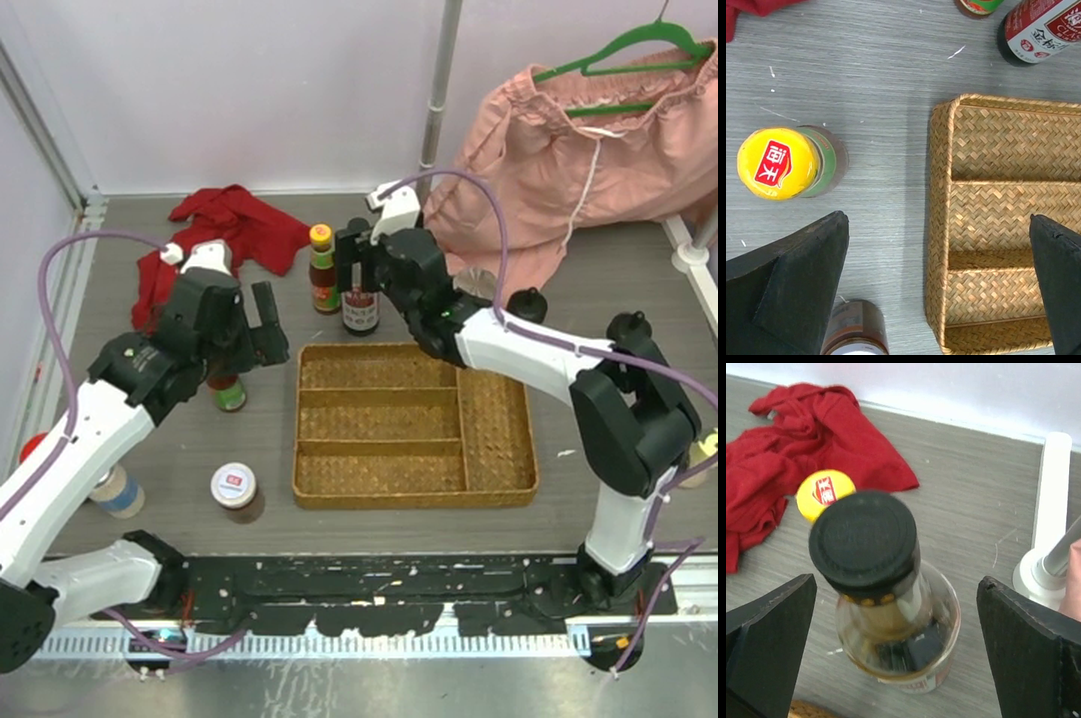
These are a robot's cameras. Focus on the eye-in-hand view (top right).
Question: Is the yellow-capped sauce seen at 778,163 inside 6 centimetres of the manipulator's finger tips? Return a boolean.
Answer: false

